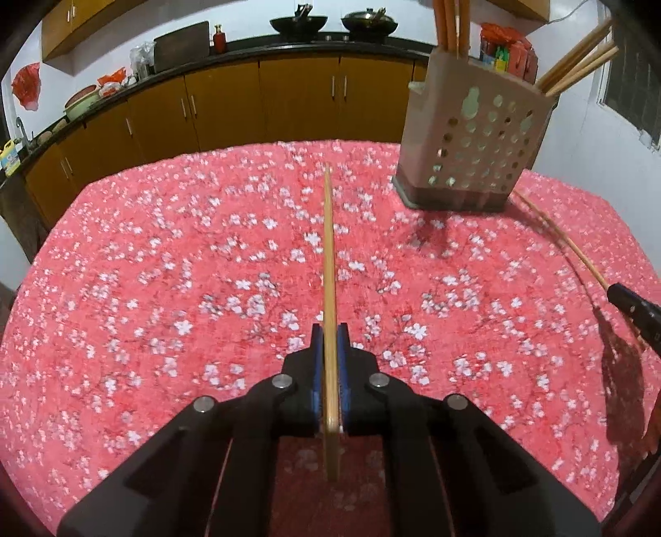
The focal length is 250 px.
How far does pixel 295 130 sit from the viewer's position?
116.1 cm

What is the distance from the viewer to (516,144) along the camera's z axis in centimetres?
16.2

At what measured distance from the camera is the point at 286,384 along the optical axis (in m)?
0.075

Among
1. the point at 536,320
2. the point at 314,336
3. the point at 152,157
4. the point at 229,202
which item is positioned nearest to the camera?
the point at 314,336

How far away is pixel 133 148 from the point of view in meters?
1.008

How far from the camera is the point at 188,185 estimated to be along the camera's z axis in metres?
0.240

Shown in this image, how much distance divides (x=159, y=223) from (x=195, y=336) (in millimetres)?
135

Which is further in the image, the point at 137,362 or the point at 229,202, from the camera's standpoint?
the point at 229,202

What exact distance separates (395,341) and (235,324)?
0.311 feet

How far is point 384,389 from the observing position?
74mm

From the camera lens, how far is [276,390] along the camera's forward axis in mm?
72

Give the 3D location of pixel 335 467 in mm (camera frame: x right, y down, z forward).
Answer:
(2, 79, 79)

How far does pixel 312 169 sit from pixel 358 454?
0.251m

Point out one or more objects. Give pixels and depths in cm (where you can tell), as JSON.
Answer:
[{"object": "chopstick", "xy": [329, 256]}, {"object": "perforated utensil holder", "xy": [471, 136], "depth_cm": 15.9}, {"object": "red floral tablecloth", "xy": [165, 269], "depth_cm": 16.7}]

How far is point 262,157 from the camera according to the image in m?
0.273

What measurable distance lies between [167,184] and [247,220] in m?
0.145

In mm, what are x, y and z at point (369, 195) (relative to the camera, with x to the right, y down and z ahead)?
(37, -69, 227)

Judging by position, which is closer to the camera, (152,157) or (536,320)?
(536,320)
